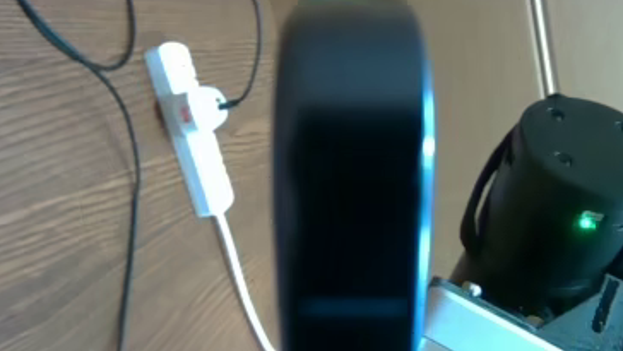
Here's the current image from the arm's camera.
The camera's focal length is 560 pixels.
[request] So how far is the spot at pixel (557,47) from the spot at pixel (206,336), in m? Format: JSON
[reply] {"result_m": 0.691}
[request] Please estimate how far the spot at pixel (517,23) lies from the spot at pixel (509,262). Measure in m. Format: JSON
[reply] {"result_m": 0.777}
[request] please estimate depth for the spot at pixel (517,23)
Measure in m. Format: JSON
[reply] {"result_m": 0.891}
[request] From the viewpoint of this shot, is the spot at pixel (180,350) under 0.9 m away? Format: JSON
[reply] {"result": true}
